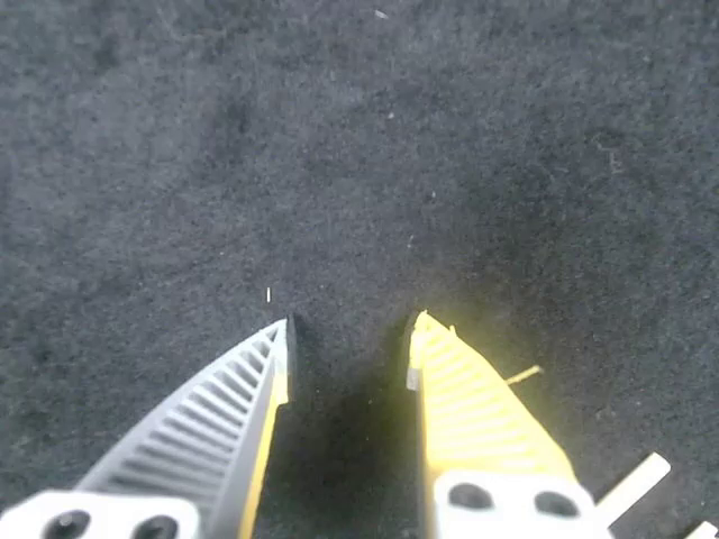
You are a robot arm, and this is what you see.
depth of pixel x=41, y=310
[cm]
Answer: 11.7
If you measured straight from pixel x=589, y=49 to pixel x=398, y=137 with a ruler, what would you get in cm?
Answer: 4.7
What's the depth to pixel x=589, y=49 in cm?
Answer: 11.6
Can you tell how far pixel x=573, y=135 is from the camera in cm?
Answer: 12.0
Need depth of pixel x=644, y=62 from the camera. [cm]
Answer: 11.8
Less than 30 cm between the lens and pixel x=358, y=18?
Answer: yes
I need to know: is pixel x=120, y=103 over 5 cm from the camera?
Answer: yes
